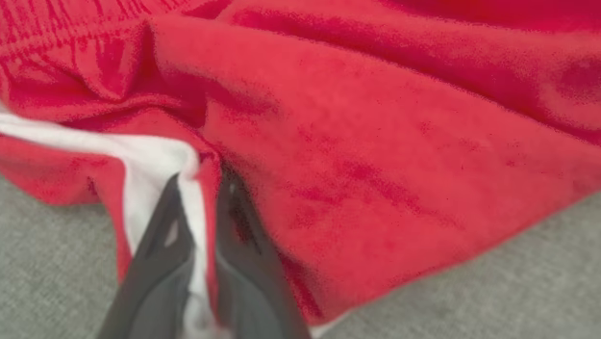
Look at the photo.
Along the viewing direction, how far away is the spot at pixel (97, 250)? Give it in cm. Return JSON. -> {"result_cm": 8.0}
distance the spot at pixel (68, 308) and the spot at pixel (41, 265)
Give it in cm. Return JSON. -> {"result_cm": 1.0}
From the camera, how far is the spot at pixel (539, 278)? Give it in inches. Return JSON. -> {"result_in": 3.4}
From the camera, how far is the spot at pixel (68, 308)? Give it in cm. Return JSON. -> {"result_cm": 7.4}
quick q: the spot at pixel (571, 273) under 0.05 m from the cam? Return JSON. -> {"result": false}
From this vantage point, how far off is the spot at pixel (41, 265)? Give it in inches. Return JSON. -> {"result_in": 3.0}
